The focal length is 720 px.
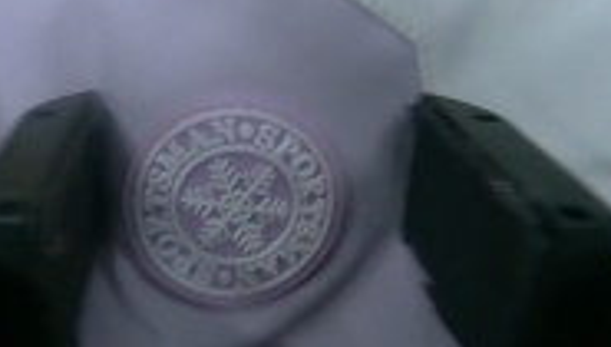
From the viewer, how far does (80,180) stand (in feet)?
0.256

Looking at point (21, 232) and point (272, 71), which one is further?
point (272, 71)

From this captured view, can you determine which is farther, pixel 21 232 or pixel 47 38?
pixel 47 38

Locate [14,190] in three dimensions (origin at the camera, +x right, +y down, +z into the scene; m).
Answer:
(-0.028, 0.002, 0.067)

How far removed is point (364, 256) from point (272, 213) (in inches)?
0.54

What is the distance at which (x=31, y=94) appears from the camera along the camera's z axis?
0.089 metres

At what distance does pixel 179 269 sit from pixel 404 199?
3.0 cm

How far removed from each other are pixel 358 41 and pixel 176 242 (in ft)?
0.111

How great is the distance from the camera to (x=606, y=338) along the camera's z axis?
0.243 ft

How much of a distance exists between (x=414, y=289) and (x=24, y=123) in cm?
5.2

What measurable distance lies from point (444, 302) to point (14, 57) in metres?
0.061

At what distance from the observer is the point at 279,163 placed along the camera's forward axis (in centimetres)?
8.9

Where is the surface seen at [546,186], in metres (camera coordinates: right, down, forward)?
(0.023, 0.001, 0.076)

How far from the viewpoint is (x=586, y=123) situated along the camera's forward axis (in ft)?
0.327

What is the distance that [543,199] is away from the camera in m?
0.073

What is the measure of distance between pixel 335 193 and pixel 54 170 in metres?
0.035

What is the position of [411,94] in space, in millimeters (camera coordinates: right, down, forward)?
(13, -10, 95)

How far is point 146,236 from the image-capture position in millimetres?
87

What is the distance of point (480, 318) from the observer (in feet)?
0.262

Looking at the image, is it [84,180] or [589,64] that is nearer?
[84,180]

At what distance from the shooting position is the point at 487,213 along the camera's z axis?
0.256 feet
